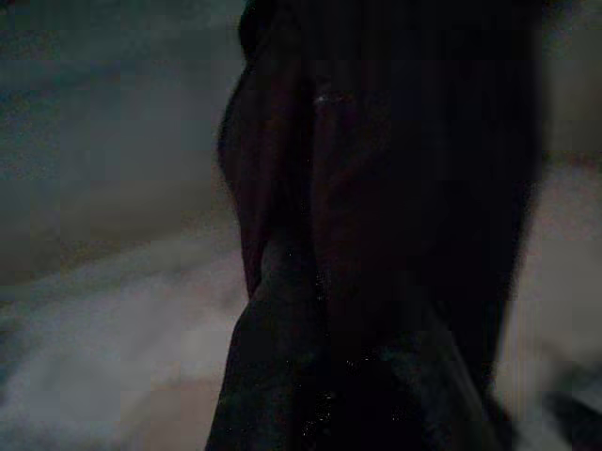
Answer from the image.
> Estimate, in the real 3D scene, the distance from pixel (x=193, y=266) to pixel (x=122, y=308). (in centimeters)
19.1 centimeters.
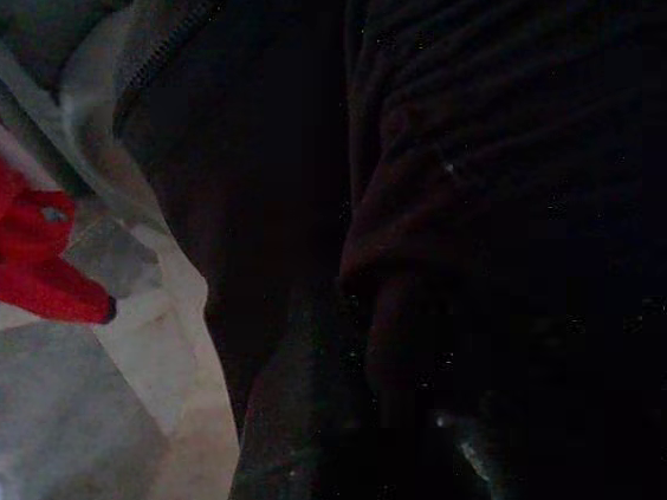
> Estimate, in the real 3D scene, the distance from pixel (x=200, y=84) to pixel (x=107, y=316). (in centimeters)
60.2 centimeters.
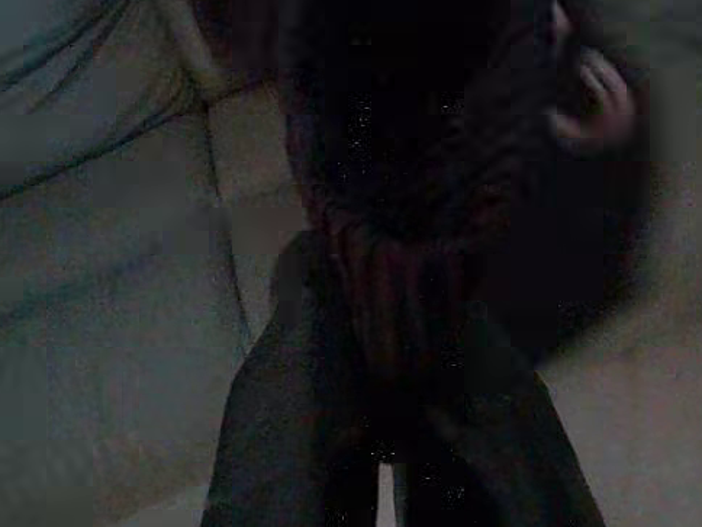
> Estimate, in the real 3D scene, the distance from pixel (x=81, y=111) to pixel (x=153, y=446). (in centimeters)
50.4 centimeters.
